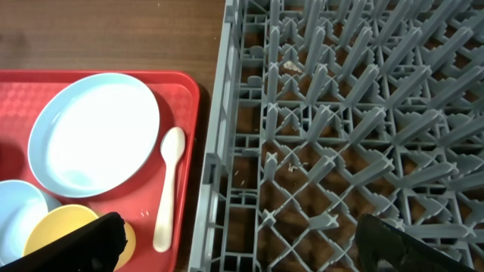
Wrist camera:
estimated depth of the white spoon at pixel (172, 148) - 12.8 inches
estimated depth of the large grey lattice dishwasher rack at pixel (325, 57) - 13.8 inches
the large grey lattice dishwasher rack lateral displacement from the gripper axis - 4.8 inches right
the large grey lattice dishwasher rack vertical alignment error from the tool axis, hand camera - 1.1 inches up
